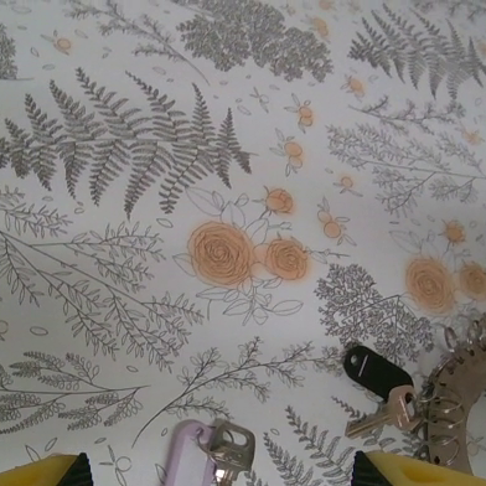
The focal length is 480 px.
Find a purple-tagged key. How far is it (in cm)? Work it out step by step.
Location: (189, 470)
Opposite edges: (166, 472), (211, 481)
Size in pixels = √((211 − 166)² + (481 − 472)²) = 46 px
True size ≈ 2.2 cm
Distance from the camera = focal length × true size ÷ size in pixels = 480 × 2.2 ÷ 46 = 23.0 cm
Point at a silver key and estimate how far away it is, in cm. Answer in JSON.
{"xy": [232, 445], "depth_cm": 23.7}
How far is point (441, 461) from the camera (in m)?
0.270
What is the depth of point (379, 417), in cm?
27.1
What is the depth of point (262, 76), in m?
0.336
